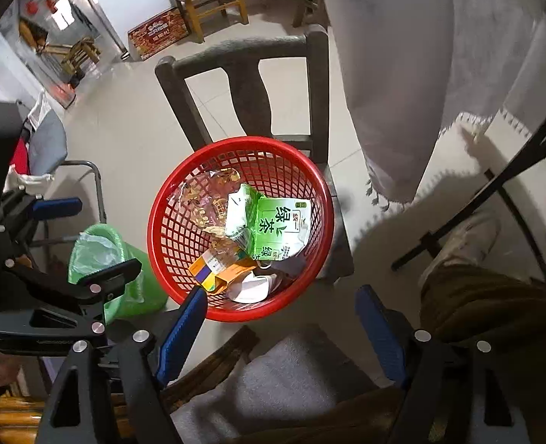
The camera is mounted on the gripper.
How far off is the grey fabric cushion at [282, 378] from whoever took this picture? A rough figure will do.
18 cm.
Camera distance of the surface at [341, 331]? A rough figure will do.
60 cm.
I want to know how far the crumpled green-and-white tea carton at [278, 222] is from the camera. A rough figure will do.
29 cm.
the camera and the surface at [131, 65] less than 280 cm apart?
Yes.
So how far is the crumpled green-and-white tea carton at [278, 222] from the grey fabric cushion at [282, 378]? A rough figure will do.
18 cm.
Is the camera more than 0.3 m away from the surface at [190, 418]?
No.
